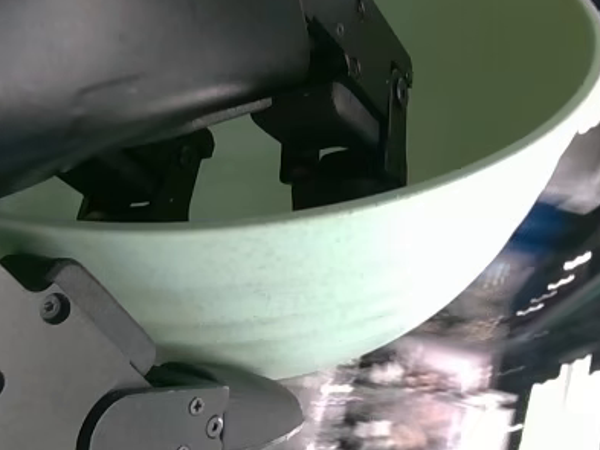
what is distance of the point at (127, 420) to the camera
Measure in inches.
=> Roughly 3.6 inches.
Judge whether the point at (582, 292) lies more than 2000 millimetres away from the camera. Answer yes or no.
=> Yes.
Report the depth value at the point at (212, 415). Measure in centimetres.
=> Roughly 10.6 centimetres.
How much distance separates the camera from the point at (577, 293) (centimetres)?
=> Roughly 482.1 centimetres.
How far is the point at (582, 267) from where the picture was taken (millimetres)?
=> Roughly 4853 millimetres.
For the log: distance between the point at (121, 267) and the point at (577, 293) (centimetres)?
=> Roughly 529.3 centimetres.
